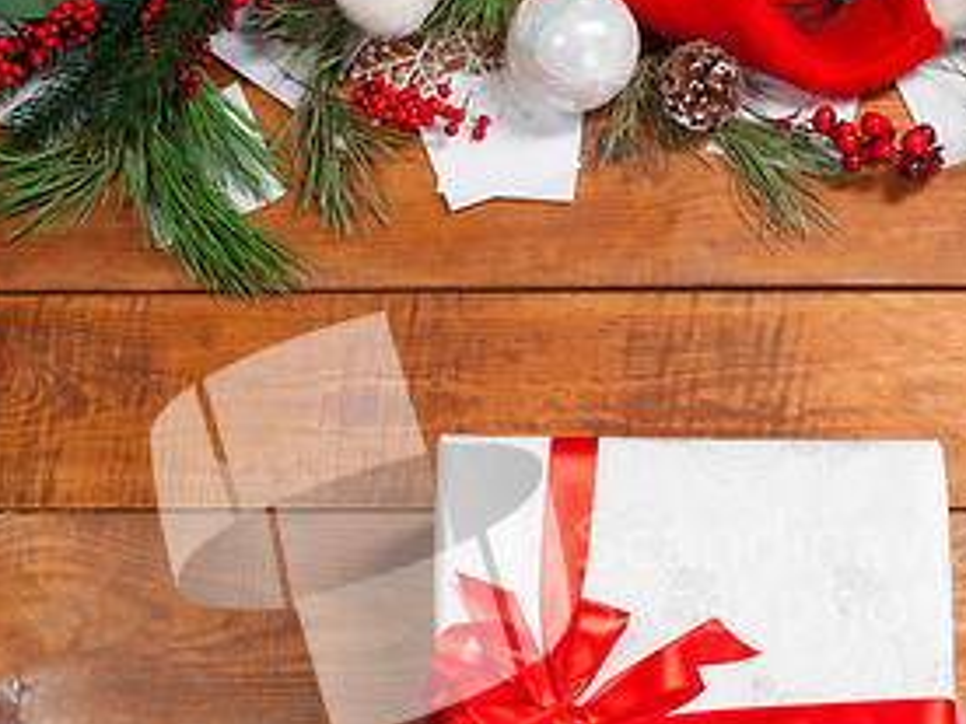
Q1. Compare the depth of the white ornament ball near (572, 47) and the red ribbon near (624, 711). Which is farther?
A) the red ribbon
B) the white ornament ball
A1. B

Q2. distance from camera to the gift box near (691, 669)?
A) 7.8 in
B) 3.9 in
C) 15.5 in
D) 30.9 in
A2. D

